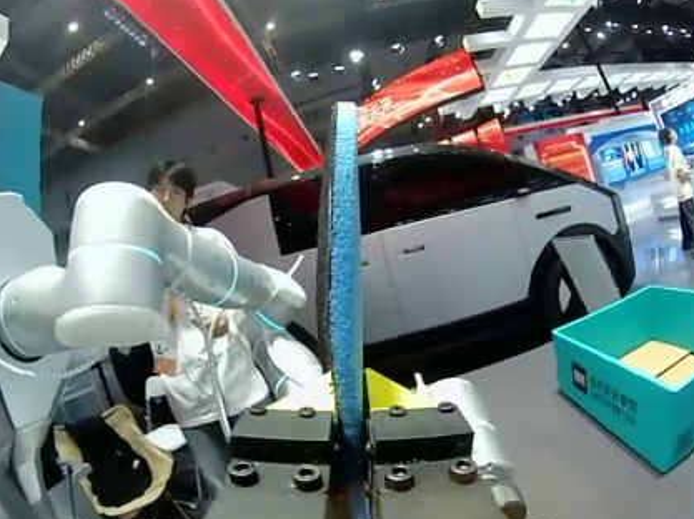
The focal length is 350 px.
What distance is the surface at 470,210 from the camera at in feet? Answer: 8.4
Range to the surface at 185,290 in feet? Answer: 1.5
The surface at 473,316 — depth in feet? Answer: 8.5
How far away does the surface at 520,313 sit from the point where this was shot in feet? Answer: 8.3
From the camera, how far is the surface at 621,130 in feet? Answer: 16.7
Any idea how far the surface at 621,130 is from the surface at 473,316 in feet? Answer: 19.3
